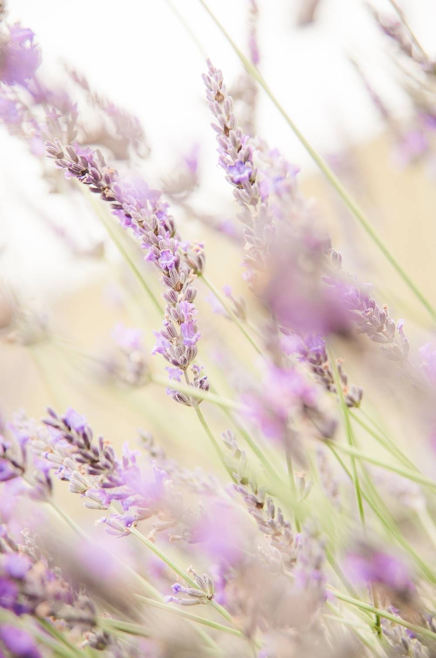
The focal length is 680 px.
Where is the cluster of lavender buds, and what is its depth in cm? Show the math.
Pixel: (156, 245)
Opposite edges: (58, 140), (208, 387)
Size in the image = √((208 - 58)² + (387 - 140)²) = 289 px
Physical size ≈ 6.3 cm
Depth = focal length · physical size / size in the image = 680 · 6.3 / 289 = 14.8 cm
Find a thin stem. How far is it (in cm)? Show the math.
Pixel: (349, 437)
Opposite edges: (331, 354), (364, 529)
Size in the image = √((364 - 331)² + (529 - 354)²) = 178 px
Physical size ≈ 3.6 cm
Depth = focal length · physical size / size in the image = 680 · 3.6 / 178 = 13.8 cm
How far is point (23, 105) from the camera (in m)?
0.167
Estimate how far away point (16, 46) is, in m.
0.152
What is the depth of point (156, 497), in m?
0.143
